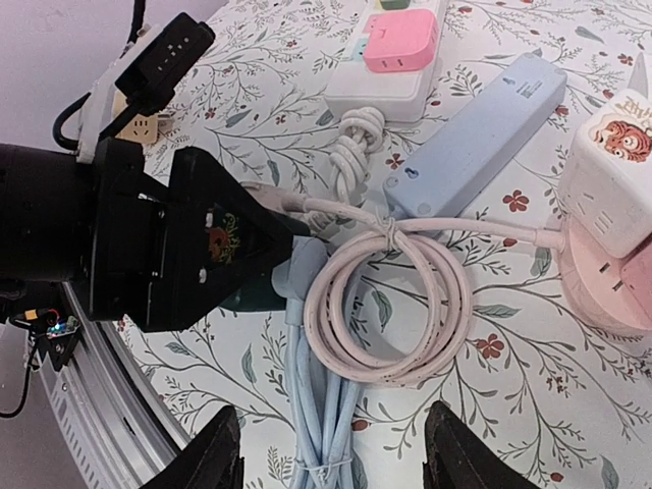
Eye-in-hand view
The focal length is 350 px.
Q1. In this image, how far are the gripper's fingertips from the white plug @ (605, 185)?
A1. 14.5 centimeters

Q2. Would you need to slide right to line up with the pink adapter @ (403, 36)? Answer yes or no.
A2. yes

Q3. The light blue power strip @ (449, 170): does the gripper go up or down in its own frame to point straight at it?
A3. up

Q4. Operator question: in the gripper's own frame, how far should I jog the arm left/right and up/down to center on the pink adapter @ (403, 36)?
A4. right: 5.9 centimeters, up: 13.5 centimeters

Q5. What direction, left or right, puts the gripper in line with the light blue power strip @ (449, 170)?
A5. right

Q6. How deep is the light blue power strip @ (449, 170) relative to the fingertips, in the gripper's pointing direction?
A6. 13.8 centimeters

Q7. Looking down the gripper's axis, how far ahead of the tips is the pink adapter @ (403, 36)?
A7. 21.5 centimeters

